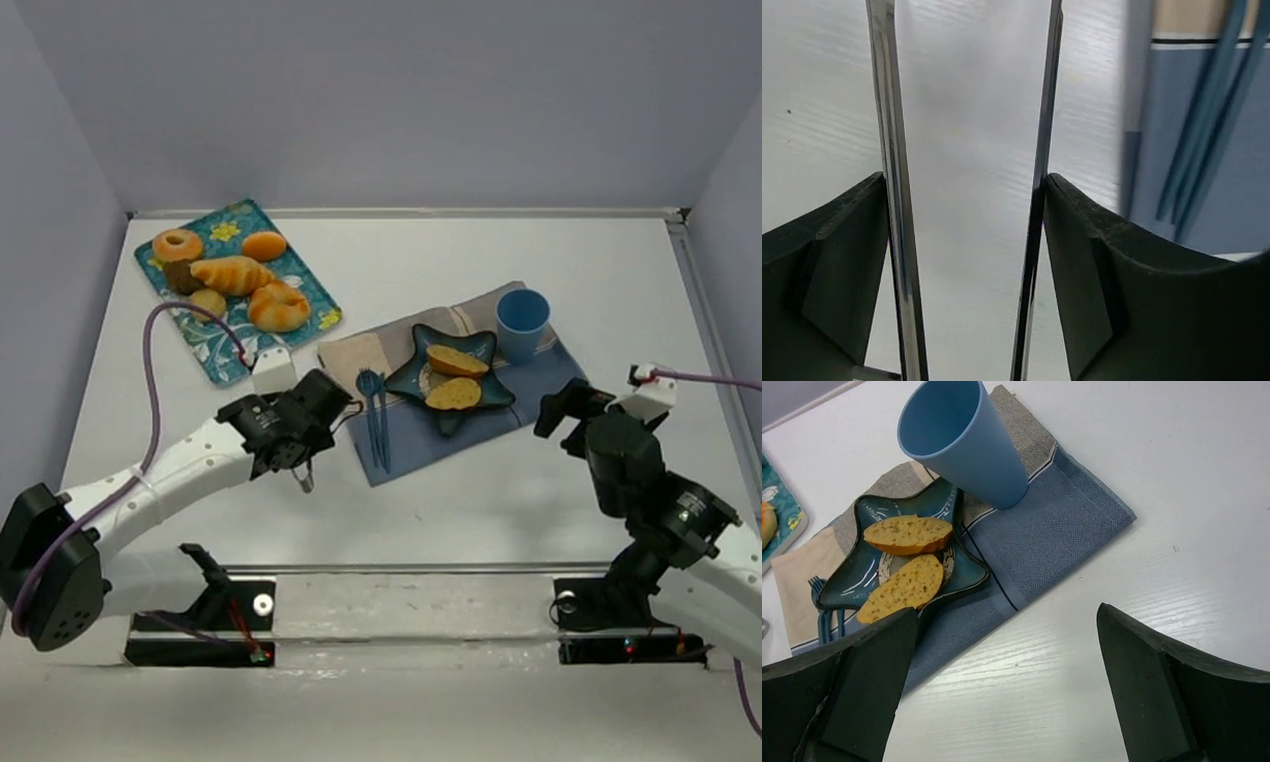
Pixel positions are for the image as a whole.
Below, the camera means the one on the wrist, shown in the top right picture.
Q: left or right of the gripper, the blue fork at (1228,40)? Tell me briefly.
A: It's right for the blue fork at (1228,40).
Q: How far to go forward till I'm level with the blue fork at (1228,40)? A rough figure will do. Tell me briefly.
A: That'd be 9 centimeters.
